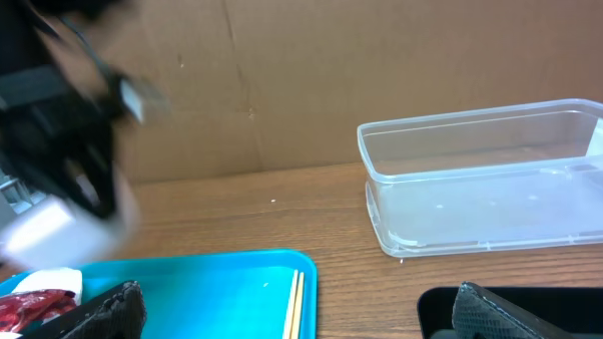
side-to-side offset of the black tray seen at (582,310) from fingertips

right by 21.8 cm

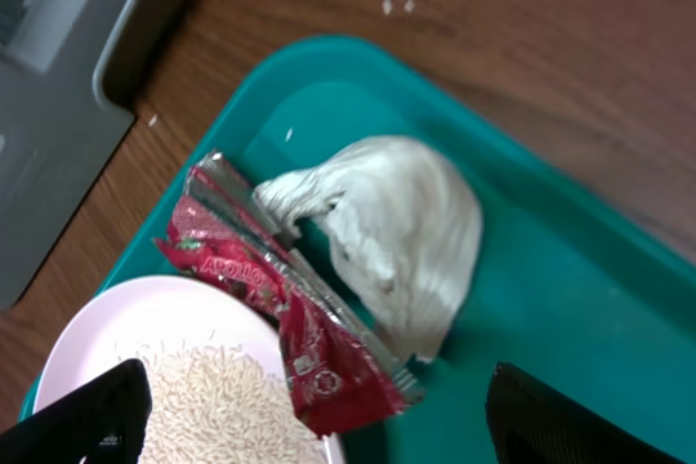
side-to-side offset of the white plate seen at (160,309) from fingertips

left by 7.8 cm

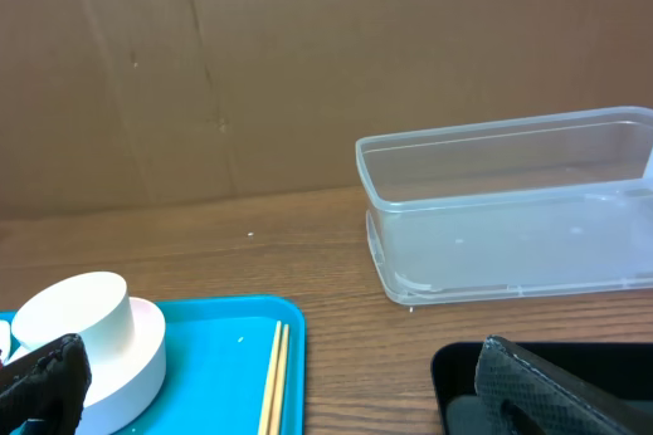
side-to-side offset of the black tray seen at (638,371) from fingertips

right by 21.8 cm

